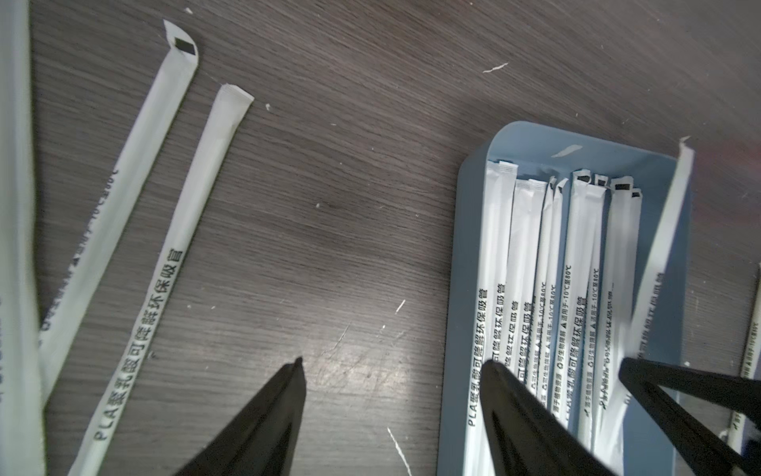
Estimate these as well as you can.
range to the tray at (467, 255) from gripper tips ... 91 mm
